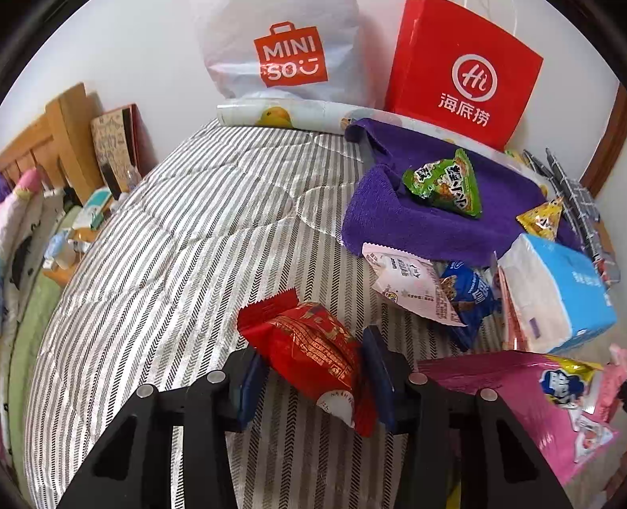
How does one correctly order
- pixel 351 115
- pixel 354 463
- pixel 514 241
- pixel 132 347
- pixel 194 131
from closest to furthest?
pixel 354 463 → pixel 132 347 → pixel 514 241 → pixel 351 115 → pixel 194 131

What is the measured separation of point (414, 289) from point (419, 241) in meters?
0.049

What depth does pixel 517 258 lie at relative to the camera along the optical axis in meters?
0.137

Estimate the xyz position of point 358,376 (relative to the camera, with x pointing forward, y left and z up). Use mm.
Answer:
(85, -17, -47)

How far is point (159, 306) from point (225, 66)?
1.107 feet

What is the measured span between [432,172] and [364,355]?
182 mm

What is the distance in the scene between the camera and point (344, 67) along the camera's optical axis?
25.9 cm

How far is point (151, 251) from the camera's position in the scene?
15.2 centimetres

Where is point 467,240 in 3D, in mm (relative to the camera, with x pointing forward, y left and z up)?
(152, -110, 11)

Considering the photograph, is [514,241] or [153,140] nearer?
[514,241]

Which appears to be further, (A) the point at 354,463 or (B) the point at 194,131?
(B) the point at 194,131

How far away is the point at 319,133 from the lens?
32.2 cm

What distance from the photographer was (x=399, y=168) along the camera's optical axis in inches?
10.42

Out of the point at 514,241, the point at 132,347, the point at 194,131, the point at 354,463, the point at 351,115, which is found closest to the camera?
the point at 354,463

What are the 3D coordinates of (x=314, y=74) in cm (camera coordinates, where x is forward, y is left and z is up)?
(26.8, 0.0, 24.5)

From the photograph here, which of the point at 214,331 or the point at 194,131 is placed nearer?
the point at 214,331

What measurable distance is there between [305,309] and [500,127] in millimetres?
458

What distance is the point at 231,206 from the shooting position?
7.58 inches

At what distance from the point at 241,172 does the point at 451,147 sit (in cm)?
28.7

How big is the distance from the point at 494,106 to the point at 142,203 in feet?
1.674

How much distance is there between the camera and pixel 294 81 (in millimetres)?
277

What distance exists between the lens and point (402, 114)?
1.093 feet

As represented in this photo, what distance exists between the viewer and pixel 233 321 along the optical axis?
12.7cm
